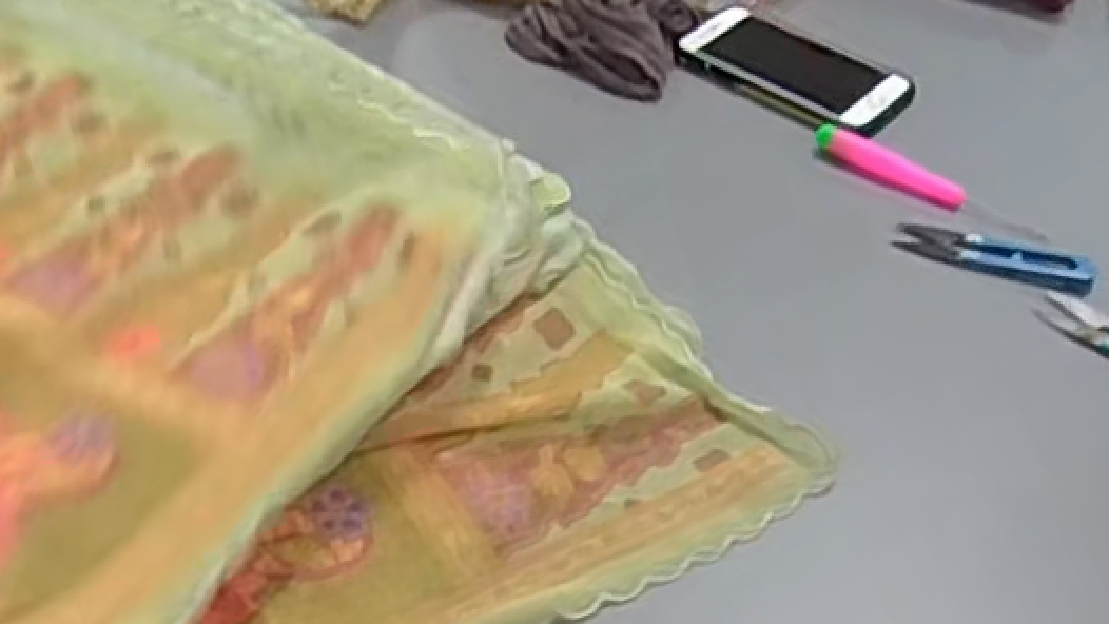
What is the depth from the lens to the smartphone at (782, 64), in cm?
75.2
